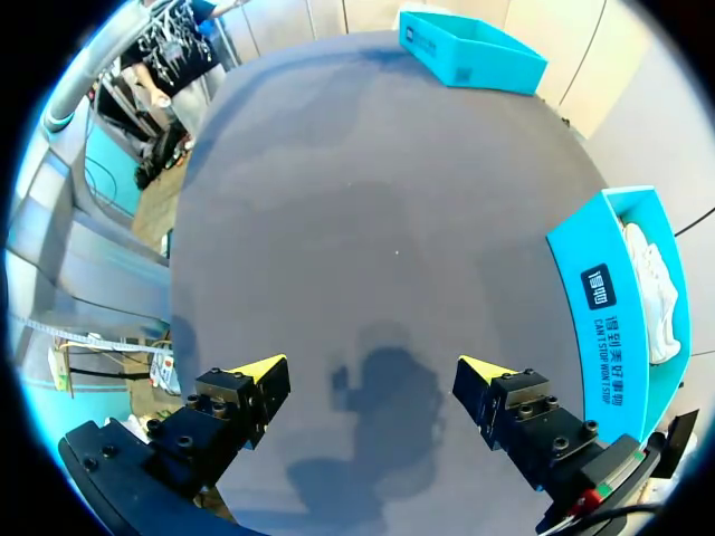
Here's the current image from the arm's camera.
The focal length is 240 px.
The camera sees pixel (x=402, y=104) at a depth of 38.4 centimeters.
The camera sees pixel (x=312, y=448) at a depth of 24.0 centimeters.
The camera sees pixel (x=341, y=199) at a depth of 32.8 centimeters.
